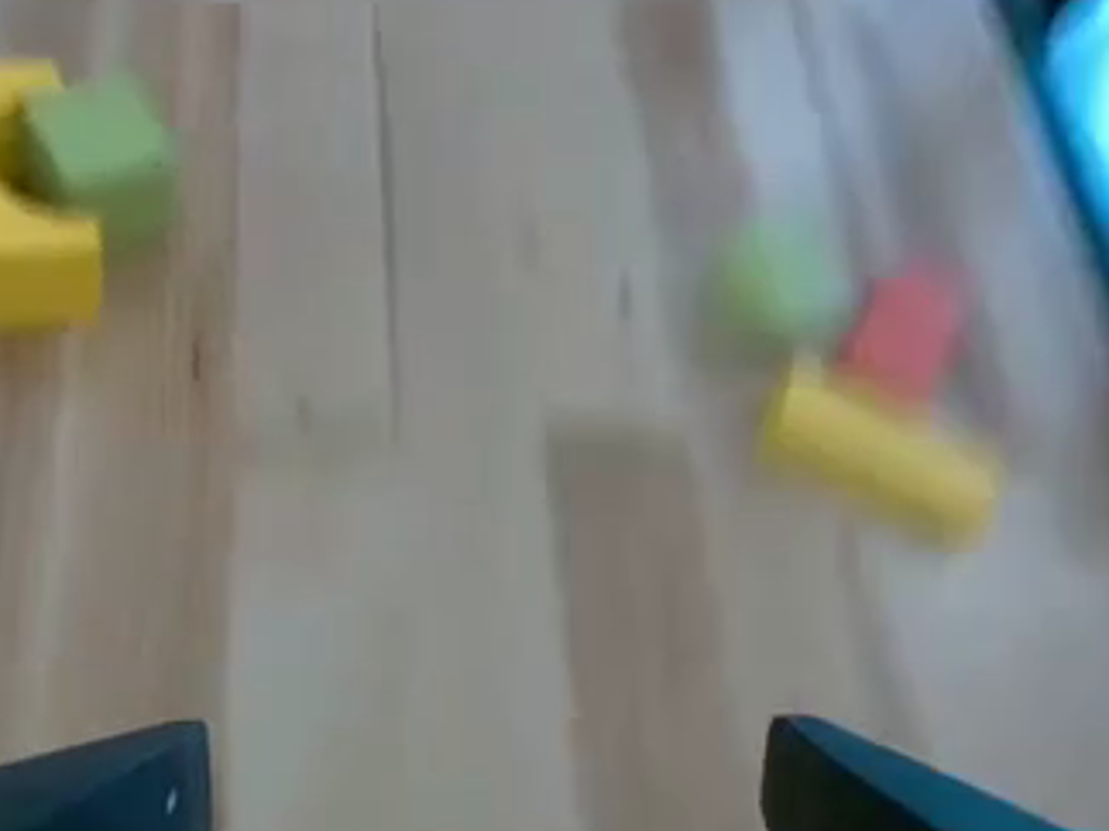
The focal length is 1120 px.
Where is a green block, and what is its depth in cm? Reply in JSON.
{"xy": [94, 135], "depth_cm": 28.0}
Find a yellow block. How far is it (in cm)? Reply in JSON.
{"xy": [918, 475], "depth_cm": 33.1}
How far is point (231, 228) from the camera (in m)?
0.318
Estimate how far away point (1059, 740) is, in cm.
32.3
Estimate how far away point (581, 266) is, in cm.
34.8
